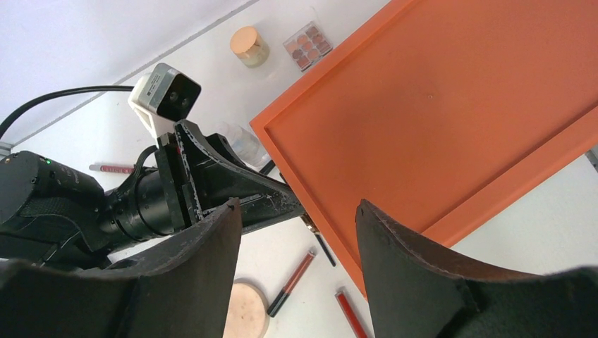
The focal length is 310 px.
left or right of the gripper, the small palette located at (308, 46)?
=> Right.
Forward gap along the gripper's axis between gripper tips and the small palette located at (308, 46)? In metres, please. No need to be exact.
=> 0.41 meters.
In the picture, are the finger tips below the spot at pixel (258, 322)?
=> No.
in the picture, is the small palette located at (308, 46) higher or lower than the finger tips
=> Higher.
